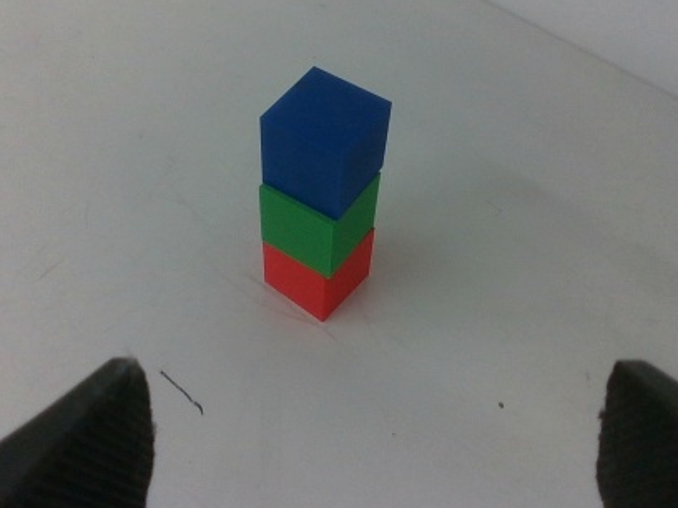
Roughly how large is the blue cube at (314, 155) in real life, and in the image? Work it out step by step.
Real size: about 6.7 cm
Endpoints: (294, 196), (350, 84)
Size in pixels = sqrt((350 - 294)^2 + (196 - 84)^2) = 125 px
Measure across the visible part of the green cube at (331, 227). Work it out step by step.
Real size: about 6.5 cm
Endpoints: (263, 233), (372, 224)
Size in pixels = sqrt((372 - 263)^2 + (233 - 224)^2) = 109 px
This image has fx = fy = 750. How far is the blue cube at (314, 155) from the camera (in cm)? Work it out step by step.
Depth = focal length * real size / size in pixels = 750 * 6.7 / 125 = 40.2 cm
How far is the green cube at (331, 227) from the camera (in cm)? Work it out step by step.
Depth = focal length * real size / size in pixels = 750 * 6.5 / 109 = 44.7 cm
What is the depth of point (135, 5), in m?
0.678
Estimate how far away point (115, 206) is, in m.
0.528
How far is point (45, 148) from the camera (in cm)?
56.0
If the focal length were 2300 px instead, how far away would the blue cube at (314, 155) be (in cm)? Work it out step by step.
Depth = focal length * real size / size in pixels = 2300 * 6.7 / 125 = 123.3 cm
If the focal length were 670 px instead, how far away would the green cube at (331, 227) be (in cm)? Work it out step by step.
Depth = focal length * real size / size in pixels = 670 * 6.5 / 109 = 40.0 cm
